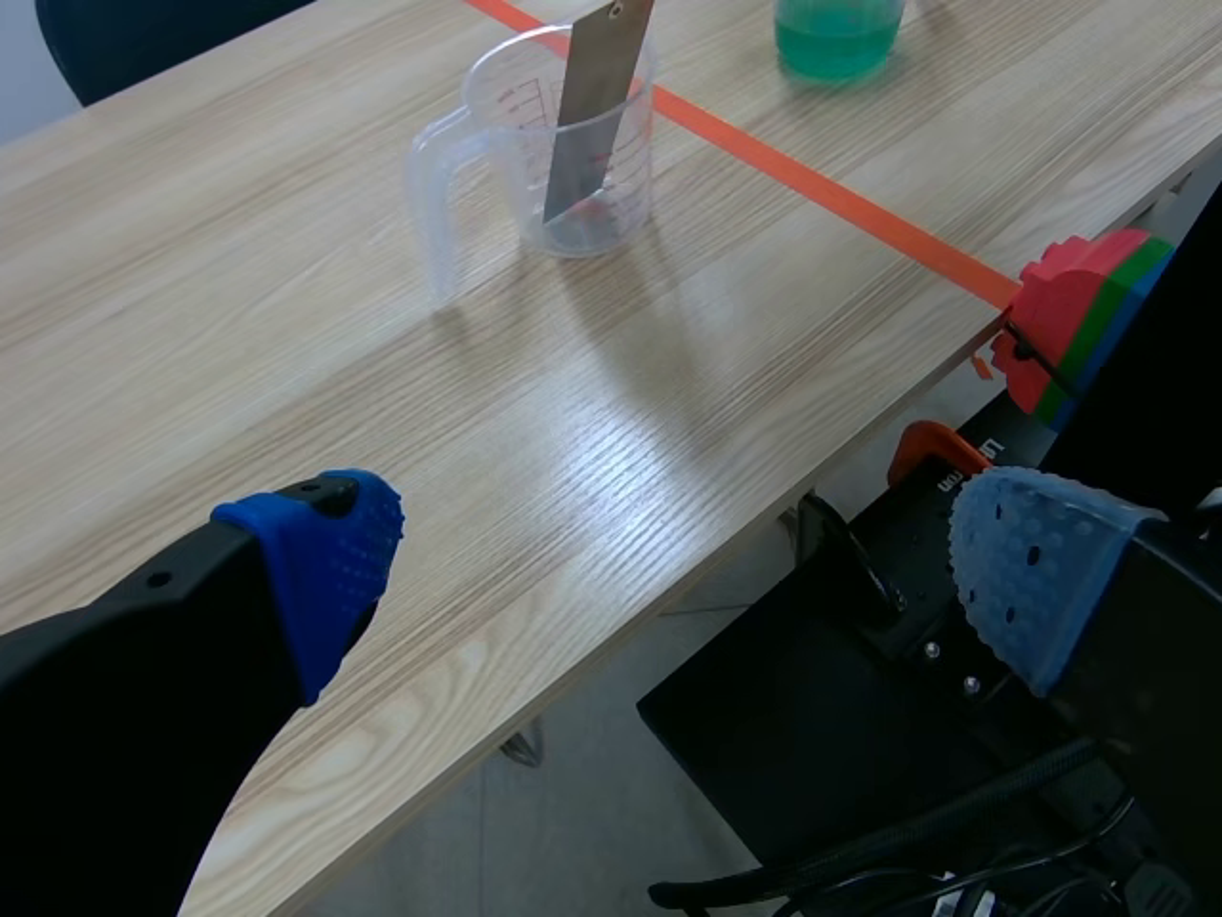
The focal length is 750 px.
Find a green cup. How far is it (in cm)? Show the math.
Pixel: (829, 39)
Edge pixels: (778, 41), (894, 41)
Apparent size = 894 − 778 = 116 px
Actual size ≈ 7.0 cm
Depth = focal length × actual size ÷ apparent size = 750 × 7.0 ÷ 116 = 45.3 cm
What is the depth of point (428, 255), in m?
0.38
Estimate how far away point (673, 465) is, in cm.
32.6
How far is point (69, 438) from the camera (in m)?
0.38
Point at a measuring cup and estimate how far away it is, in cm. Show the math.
Pixel: (617, 211)
Edge pixels: (504, 42), (567, 257)
Apparent size = √((567 − 504)² + (257 − 42)²) = 224 px
Actual size ≈ 10.8 cm
Depth = focal length × actual size ÷ apparent size = 750 × 10.8 ÷ 224 = 36.2 cm
